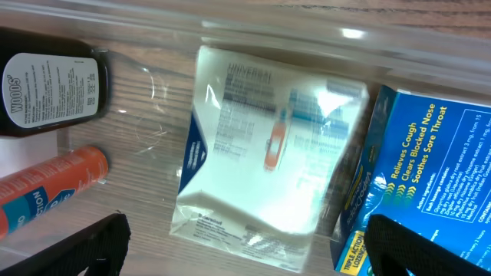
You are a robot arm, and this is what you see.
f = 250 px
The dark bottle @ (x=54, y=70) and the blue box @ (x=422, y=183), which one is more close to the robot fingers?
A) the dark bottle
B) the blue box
B) the blue box
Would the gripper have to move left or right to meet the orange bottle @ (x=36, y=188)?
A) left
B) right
A) left
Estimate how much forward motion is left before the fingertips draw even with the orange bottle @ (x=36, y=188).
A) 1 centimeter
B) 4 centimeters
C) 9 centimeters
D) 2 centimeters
B) 4 centimeters
